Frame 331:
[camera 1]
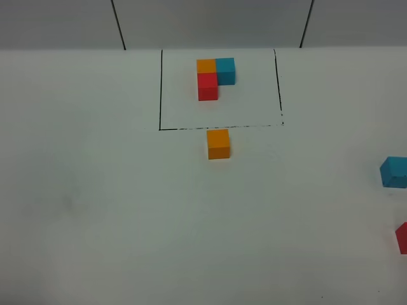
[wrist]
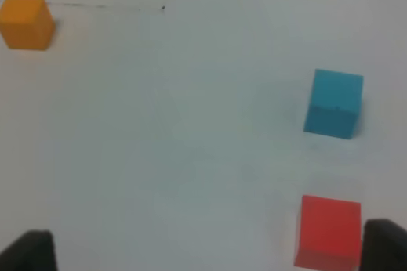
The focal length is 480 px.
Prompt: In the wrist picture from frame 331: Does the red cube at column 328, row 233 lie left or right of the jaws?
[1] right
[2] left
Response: [1] right

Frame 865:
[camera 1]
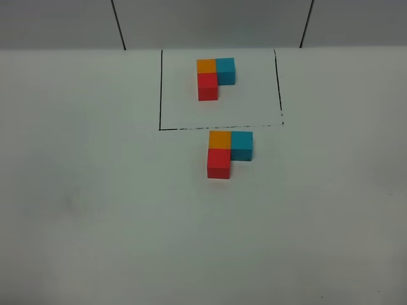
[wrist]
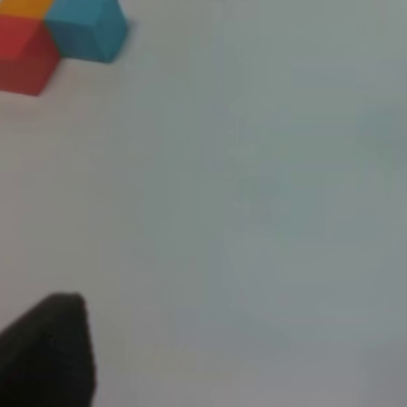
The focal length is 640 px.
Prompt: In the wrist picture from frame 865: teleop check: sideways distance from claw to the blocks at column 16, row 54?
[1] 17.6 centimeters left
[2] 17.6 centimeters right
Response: [1] 17.6 centimeters left

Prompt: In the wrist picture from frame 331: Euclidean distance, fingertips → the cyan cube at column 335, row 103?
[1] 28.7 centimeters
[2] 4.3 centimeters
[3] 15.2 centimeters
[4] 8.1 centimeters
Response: [1] 28.7 centimeters

